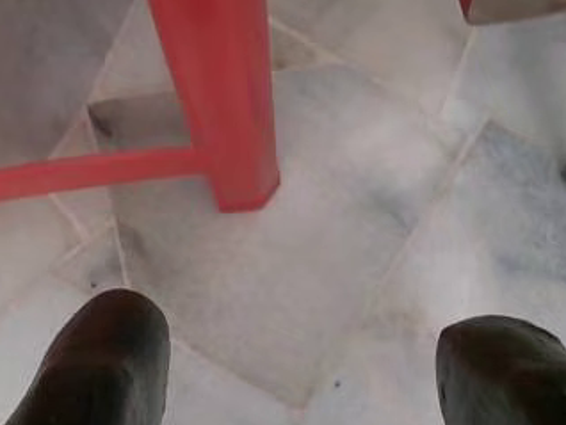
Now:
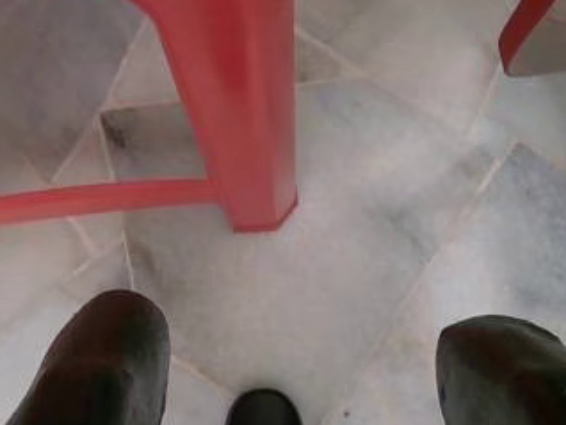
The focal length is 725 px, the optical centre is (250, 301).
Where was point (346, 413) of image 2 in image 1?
[336, 383]
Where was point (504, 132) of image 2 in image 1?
[475, 110]
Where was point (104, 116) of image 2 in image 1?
[91, 107]
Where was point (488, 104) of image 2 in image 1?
[459, 84]
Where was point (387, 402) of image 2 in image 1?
[376, 371]
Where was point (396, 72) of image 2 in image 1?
[369, 57]
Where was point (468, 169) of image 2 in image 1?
[443, 146]
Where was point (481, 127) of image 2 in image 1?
[453, 106]
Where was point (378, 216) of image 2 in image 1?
[358, 192]
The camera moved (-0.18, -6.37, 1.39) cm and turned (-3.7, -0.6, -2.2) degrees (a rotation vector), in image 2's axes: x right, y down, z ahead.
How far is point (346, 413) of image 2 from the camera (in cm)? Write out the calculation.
In image 1: (336, 383)
Lens distortion: small
With the camera's turn undone = (336, 383) rotated by (3.7, 0.6, 2.2) degrees = (341, 339)
Disparity in y = 339 - 413 = -74 px
Pixels from centre = 339 - 301 = 38 px
Depth = (focal length × move down - pixels from centre × move ahead) / disparity = (725 × (-6.37) - 38 × 1.39) / (-74) = (-4618.25 - 52.82) / (-74) = -4671.07 / (-74) = 63.1 cm
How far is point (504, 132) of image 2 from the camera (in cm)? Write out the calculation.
In image 1: (475, 110)
Lens distortion: small
With the camera's turn undone = (475, 110) rotated by (3.7, 0.6, 2.2) degrees = (496, 67)
Disparity in y = 67 - 132 = -65 px
Pixels from centre = 67 - 301 = -234 px
Depth = (focal length × move down - pixels from centre × move ahead) / disparity = (725 × (-6.37) - (-234) × 1.39) / (-65) = (-4618.25 - (-325.26)) / (-65) = -4292.99 / (-65) = 66.0 cm
